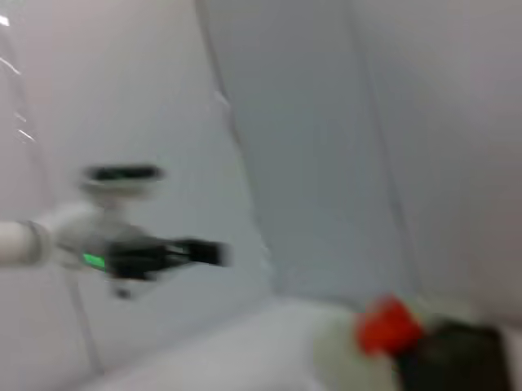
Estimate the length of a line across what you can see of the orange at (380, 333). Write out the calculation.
Real size: about 8.3 cm
Edges: (361, 347), (410, 313)
Size in the image = sqrt((410 - 361)^2 + (347 - 313)^2) = 60 px
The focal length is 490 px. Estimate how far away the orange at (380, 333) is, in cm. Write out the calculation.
Distance from the camera = focal length * real size / size in the image = 490 * 8.3 / 60 = 67.8 cm
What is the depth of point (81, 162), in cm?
94.8
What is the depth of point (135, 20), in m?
1.038
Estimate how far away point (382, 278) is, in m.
0.880
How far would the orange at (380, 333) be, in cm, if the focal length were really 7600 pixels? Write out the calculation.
Distance from the camera = focal length * real size / size in the image = 7600 * 8.3 / 60 = 1051.3 cm
